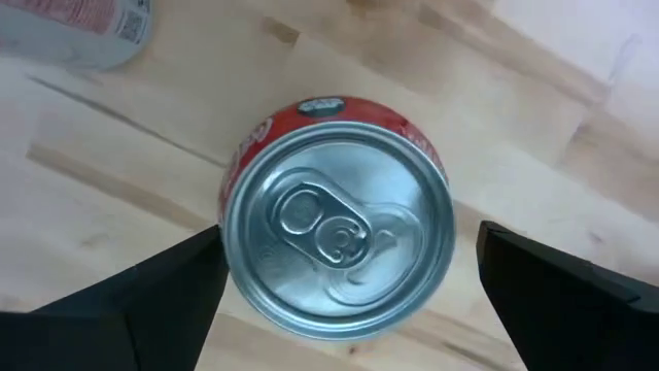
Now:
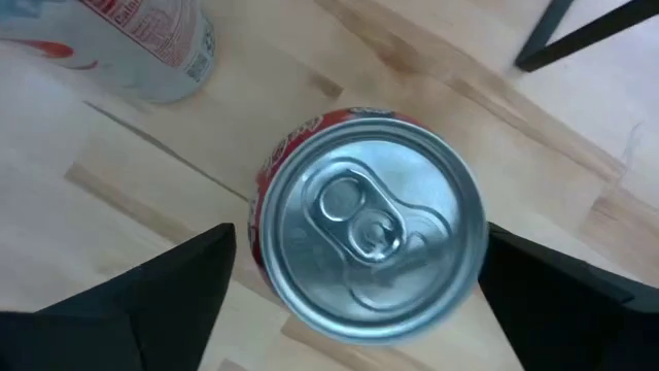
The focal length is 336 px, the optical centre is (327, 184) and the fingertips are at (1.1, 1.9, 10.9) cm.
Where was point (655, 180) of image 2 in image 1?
[642, 100]
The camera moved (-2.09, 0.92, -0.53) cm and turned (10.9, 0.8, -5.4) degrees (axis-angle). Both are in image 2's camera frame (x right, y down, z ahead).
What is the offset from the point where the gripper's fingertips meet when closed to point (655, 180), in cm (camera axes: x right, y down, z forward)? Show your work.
Same point in image 1: (642, 100)
Lens distortion: small
With the camera's turn undone = (642, 100) rotated by (-10.9, -0.8, 5.4) degrees = (630, 195)
Parallax in x = 630 - 655 = -25 px
Pixels from centre = 630 - 327 = 303 px
Depth = (focal length * move right - pixels from centre * move ahead) / parallax = (336 * (-2.09) - 303 * (-0.53)) / (-25) = (-702.24 - (-160.59)) / (-25) = -541.65 / (-25) = 21.7 cm
Right of the camera ~ 21.5 cm
Down from the camera ~ -0.2 cm
From the fingertips = (right, down, depth) - fingertips = (21.5, -0.2, 21.7) - (1.1, 1.9, 10.9) = (20.4, -2.1, 10.8) cm
If I closed now, would that point be between the fingertips? no
